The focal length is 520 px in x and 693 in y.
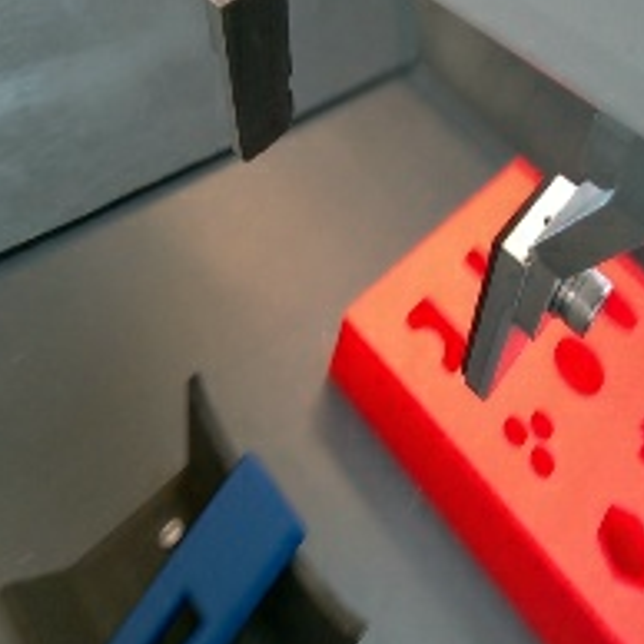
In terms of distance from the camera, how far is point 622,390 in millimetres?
345

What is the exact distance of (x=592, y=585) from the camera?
0.271 meters

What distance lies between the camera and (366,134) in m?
0.507

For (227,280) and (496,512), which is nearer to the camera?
(496,512)

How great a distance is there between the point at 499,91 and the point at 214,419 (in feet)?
1.401

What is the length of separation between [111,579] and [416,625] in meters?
0.167

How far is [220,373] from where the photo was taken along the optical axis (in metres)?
0.345

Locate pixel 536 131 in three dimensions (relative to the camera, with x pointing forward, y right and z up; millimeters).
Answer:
(523, 220, 147)

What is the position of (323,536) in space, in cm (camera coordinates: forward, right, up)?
(30.7, 0.1, -9.6)

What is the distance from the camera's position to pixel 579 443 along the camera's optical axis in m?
0.315

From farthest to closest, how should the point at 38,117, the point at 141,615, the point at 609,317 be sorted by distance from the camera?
1. the point at 609,317
2. the point at 38,117
3. the point at 141,615

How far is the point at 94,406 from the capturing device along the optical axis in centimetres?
31.6

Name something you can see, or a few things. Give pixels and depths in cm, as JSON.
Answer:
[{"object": "fixture", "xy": [71, 622], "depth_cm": 24.4}]

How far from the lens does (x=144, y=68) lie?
1.317 ft

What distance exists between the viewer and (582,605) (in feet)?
0.877

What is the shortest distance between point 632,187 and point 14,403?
32.6 centimetres

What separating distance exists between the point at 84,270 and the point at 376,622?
259 mm
